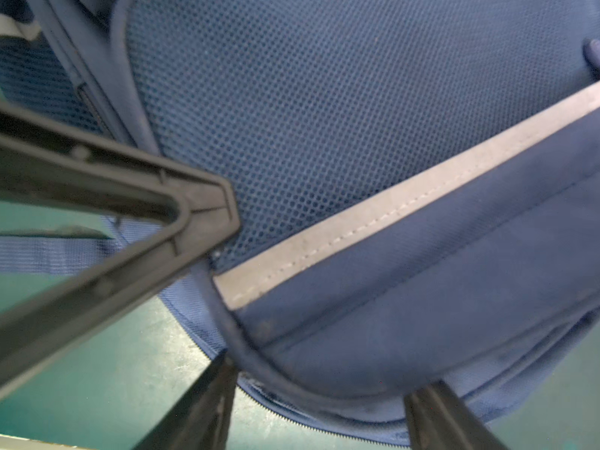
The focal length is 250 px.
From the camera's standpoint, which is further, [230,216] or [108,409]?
[108,409]

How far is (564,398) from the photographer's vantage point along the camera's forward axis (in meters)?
0.230

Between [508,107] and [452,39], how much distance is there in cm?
3.2

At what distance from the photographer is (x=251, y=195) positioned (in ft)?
0.248

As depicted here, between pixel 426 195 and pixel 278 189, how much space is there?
0.047 metres

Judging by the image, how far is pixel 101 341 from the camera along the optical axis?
0.690ft

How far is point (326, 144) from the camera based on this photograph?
0.262 feet

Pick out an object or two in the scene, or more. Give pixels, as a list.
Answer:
- mesh panel (317, 117)

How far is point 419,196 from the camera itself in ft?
0.258

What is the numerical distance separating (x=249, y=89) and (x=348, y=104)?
3.2 cm

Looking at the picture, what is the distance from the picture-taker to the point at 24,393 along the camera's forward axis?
0.210m

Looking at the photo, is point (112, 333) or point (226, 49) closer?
point (226, 49)

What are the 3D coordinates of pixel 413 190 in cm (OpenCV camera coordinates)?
(3.7, -1.0, 7.9)

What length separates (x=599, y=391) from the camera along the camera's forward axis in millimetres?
231

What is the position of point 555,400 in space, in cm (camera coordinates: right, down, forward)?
(24.5, 15.7, 23.0)

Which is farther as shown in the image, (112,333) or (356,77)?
(112,333)

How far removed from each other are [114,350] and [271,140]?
22.5 centimetres

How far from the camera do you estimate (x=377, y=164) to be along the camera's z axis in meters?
0.081
